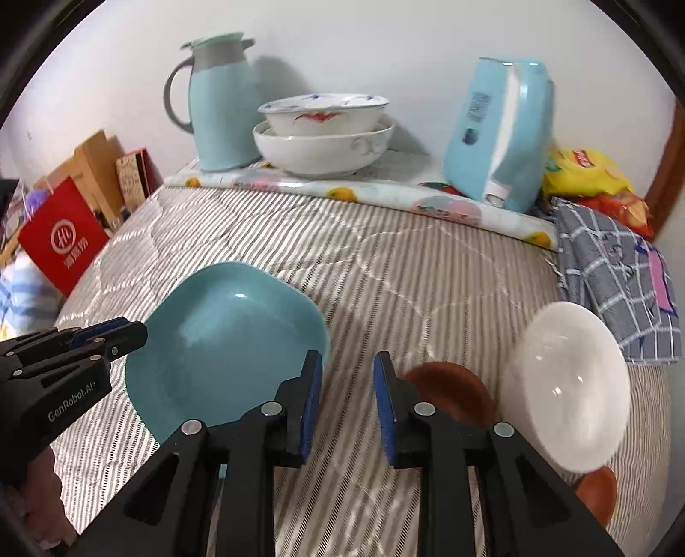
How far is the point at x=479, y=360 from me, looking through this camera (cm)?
About 18.6 cm
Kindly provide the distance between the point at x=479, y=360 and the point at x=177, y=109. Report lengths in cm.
About 72.7 cm
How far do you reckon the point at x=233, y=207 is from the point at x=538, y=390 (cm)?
About 39.0 cm
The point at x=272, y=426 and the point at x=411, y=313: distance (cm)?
About 16.4 cm
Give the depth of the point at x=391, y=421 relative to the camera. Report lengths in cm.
About 7.6 cm
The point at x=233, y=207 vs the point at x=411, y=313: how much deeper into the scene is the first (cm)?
About 9.6 cm
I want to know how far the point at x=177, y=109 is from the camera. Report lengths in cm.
About 40.5 cm
